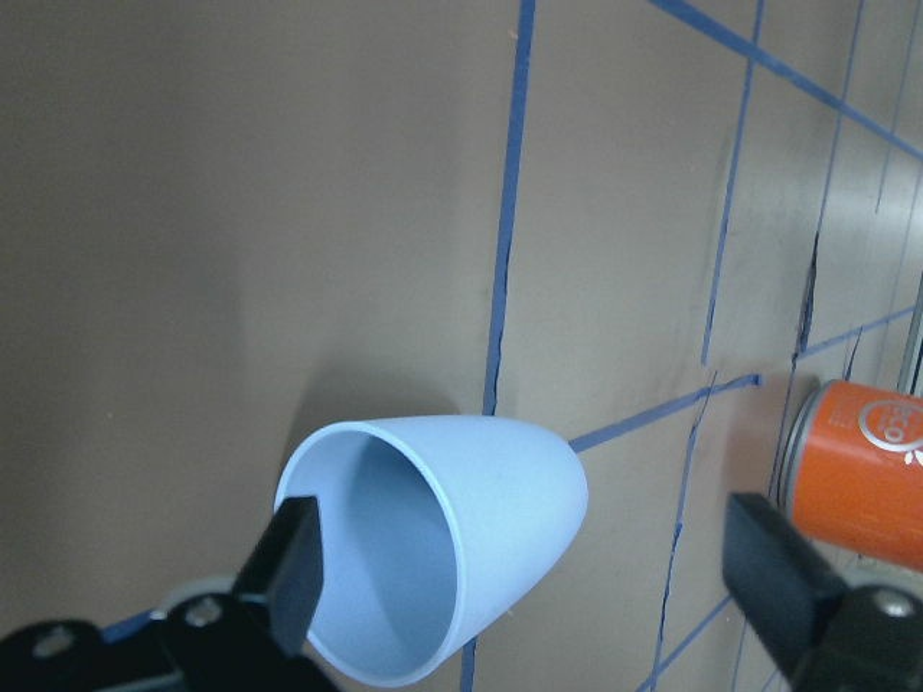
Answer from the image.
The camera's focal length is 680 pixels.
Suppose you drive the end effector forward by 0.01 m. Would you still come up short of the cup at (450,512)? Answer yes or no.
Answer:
Yes.
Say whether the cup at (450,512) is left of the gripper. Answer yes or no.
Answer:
Yes.
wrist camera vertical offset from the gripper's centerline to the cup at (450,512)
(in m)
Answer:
0.013 m down.
